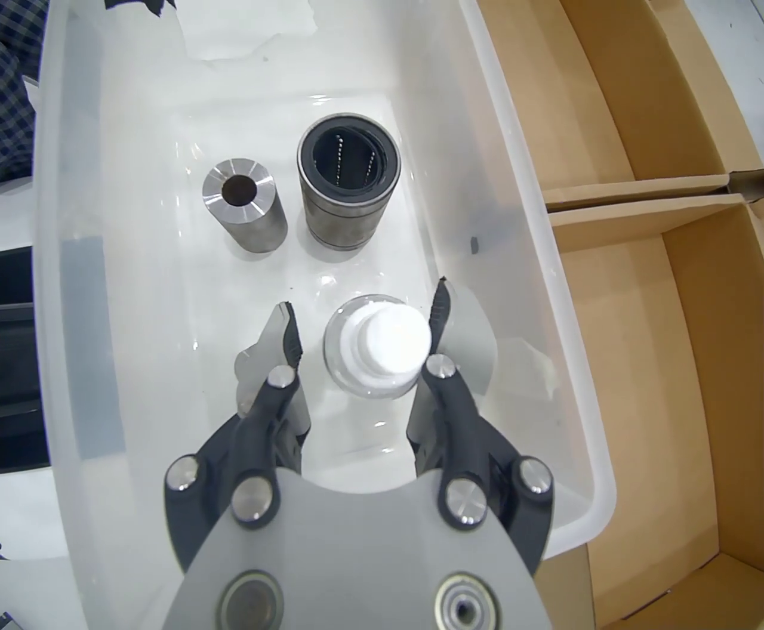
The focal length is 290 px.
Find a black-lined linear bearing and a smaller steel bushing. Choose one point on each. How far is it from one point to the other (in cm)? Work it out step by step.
Black-lined linear bearing: pixel (347, 180), depth ~ 17.0 cm
Smaller steel bushing: pixel (242, 204), depth ~ 16.0 cm
Gap across the image ~ 6.1 cm
Depth gap = 17.0 - 16.0 = 1.0 cm
Total distance = sqrt(gap across the image**2 + depth gap**2) = sqrt(6.1**2 + 1.0**2) = 6.2 cm
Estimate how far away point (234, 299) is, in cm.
19.3
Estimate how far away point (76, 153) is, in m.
0.111
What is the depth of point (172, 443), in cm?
17.4
